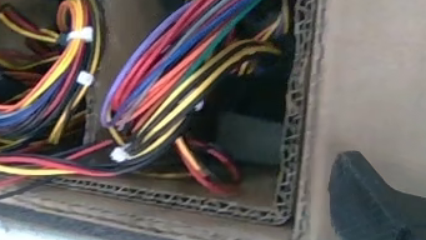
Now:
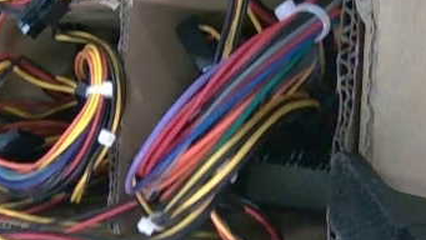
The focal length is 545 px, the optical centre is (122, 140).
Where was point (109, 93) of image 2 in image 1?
[89, 37]
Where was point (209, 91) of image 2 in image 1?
[180, 27]
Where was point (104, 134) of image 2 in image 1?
[83, 75]
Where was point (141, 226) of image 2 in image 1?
[114, 156]
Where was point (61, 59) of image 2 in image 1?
[45, 15]
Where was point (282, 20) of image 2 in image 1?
out of view
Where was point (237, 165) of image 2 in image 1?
[203, 93]
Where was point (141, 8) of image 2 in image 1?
out of view
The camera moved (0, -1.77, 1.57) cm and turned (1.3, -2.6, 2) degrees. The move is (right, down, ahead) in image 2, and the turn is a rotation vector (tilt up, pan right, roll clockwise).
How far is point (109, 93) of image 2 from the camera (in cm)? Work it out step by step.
Match in image 1: (89, 37)
Lens distortion: small
Without the rotation = (89, 37) rotated by (-1.3, 2.6, -2) degrees = (111, 51)
Disparity in y = 51 - 93 = -42 px
Pixels from centre = 51 - 140 = -89 px
Depth = (focal length * move down - pixels from centre * move ahead) / disparity = (545 * (-1.77) - (-89) * 1.57) / (-42) = (-964.65 - (-139.73)) / (-42) = -824.92 / (-42) = 19.6 cm
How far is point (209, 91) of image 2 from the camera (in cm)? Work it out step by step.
Match in image 1: (180, 27)
Lens distortion: small
Without the rotation = (180, 27) rotated by (-1.3, 2.6, -2) degrees = (201, 37)
Disparity in y = 37 - 91 = -54 px
Pixels from centre = 37 - 140 = -103 px
Depth = (focal length * move down - pixels from centre * move ahead) / disparity = (545 * (-1.77) - (-103) * 1.57) / (-54) = (-964.65 - (-161.71)) / (-54) = -802.94 / (-54) = 14.9 cm
